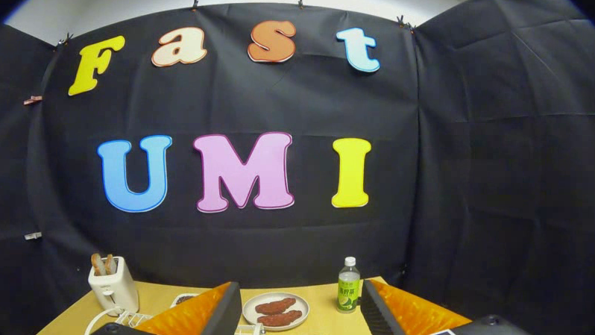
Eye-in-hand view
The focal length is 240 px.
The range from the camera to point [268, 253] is 824 mm.
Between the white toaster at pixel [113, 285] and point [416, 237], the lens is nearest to the white toaster at pixel [113, 285].
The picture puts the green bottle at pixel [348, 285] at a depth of 554 mm.
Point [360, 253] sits 902 mm from the camera.
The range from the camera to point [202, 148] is 793 mm.
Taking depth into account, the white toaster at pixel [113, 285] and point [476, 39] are 1630 mm apart.
